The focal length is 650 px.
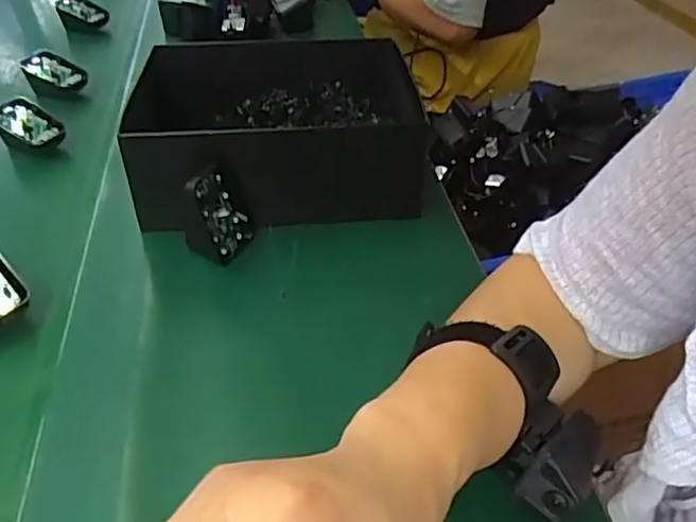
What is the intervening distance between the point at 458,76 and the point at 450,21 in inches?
4.90

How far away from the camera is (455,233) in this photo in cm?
51.5

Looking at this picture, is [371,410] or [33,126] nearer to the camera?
[371,410]

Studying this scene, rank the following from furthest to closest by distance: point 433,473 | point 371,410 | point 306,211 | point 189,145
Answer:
point 306,211, point 189,145, point 371,410, point 433,473

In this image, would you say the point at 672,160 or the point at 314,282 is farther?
the point at 314,282

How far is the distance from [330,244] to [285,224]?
4.1 cm

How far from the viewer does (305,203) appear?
512 mm

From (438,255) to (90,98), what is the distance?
464 mm

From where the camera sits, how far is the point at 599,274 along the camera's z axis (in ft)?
1.051

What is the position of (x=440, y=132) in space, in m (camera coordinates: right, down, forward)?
(0.125, -0.174, 0.873)

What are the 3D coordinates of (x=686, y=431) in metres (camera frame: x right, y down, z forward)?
(0.153, 0.077, 0.292)

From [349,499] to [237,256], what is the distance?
31.6cm

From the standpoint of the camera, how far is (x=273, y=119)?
0.605m

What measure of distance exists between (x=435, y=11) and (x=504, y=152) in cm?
22.4

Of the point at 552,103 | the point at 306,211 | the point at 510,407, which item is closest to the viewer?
the point at 510,407

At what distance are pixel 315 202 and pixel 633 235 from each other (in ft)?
0.882

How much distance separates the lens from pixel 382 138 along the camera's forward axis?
1.593 feet

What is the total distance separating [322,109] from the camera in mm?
609

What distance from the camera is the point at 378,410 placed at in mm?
267

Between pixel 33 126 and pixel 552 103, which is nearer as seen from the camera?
pixel 33 126

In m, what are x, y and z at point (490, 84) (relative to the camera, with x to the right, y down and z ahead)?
(0.223, -0.276, 1.011)

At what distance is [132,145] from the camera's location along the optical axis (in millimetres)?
474

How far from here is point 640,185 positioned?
0.958 ft
